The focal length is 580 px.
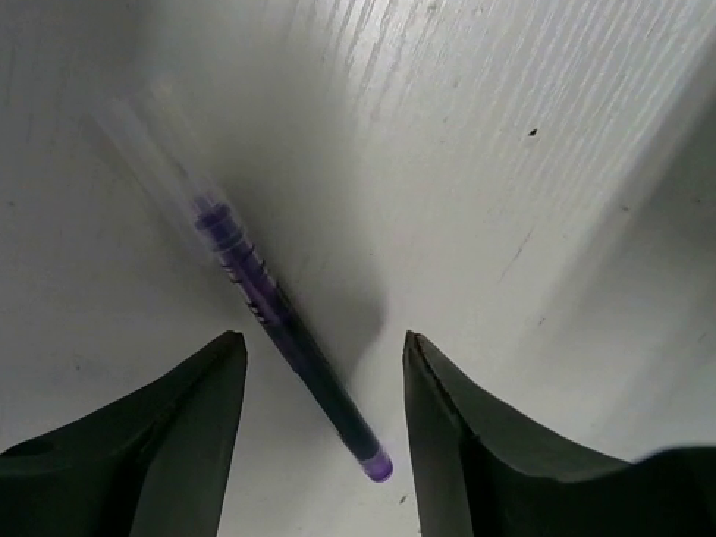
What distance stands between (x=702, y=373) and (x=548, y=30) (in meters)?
0.144

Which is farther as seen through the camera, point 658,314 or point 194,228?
point 658,314

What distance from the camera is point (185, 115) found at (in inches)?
4.85

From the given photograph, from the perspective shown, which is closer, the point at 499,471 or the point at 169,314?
the point at 499,471

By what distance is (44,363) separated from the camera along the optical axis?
5.83 inches

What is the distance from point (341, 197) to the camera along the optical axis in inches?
5.55

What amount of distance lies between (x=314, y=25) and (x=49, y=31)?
0.170 ft

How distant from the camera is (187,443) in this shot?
0.094 m

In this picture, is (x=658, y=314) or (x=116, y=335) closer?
(x=116, y=335)

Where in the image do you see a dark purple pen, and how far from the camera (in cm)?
[273,316], 15.0 cm

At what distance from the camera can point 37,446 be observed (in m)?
0.074

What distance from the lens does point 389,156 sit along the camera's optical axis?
138 millimetres

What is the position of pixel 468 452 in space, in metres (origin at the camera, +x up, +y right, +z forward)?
(-0.024, 0.015, 0.076)

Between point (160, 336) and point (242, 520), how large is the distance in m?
0.085

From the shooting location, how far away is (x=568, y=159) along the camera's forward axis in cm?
14.8

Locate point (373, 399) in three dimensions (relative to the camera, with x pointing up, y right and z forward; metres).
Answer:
(-0.041, 0.005, 0.179)

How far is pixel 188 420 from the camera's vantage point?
0.312 feet

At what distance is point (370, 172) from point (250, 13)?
0.044 metres
